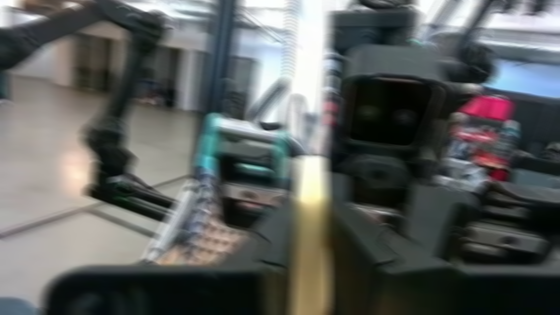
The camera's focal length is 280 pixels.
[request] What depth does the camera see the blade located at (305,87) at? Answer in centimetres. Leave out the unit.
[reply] 9.8
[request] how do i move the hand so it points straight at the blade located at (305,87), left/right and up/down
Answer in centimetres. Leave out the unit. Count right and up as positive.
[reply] [-0.2, 4.4]
